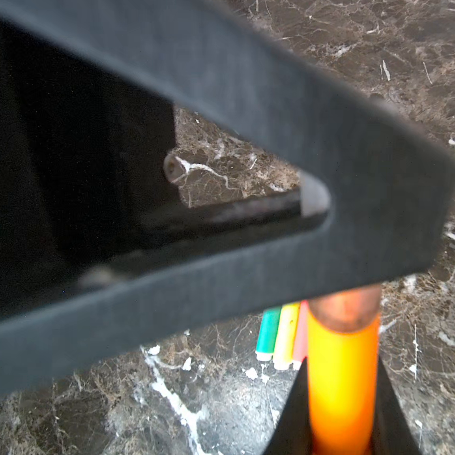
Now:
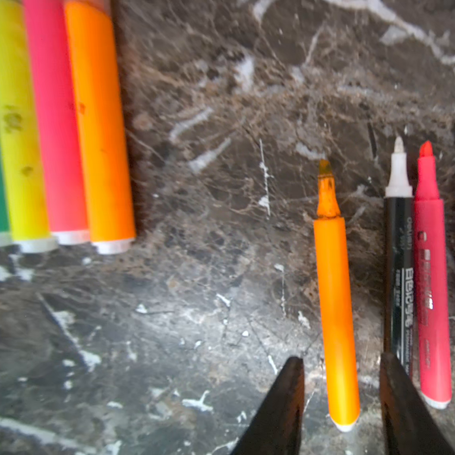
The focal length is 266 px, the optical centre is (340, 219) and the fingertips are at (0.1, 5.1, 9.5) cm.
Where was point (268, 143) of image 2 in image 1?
[420, 328]
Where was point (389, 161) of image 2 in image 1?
out of view
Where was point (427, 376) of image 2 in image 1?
out of view
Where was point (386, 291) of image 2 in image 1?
out of view
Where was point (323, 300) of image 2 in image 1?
out of view
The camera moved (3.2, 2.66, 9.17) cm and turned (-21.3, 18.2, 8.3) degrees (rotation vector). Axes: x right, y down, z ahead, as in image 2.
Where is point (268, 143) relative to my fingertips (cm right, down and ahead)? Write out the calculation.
In image 1: (420, 328)
Lens distortion: small, but non-square pixels can throw off triangulation
Depth: about 13.1 cm
Right of the camera: about -3.6 cm
Down from the camera: about -3.5 cm
From the fingertips = (right, down, depth) - fingertips = (-3.6, -3.5, 13.1) - (0.1, 5.1, 9.5) = (-3.7, -8.6, 3.6) cm
Would the fingertips close on that exact spot? no
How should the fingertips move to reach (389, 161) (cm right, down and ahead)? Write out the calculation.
In image 1: out of view, so can't triangulate
Depth: about 13.6 cm
Right of the camera: about 2.5 cm
Down from the camera: about -2.8 cm
From the fingertips = (right, down, depth) - fingertips = (2.5, -2.8, 13.6) - (0.1, 5.1, 9.5) = (2.4, -7.9, 4.1) cm
Would the fingertips close on that exact spot? no
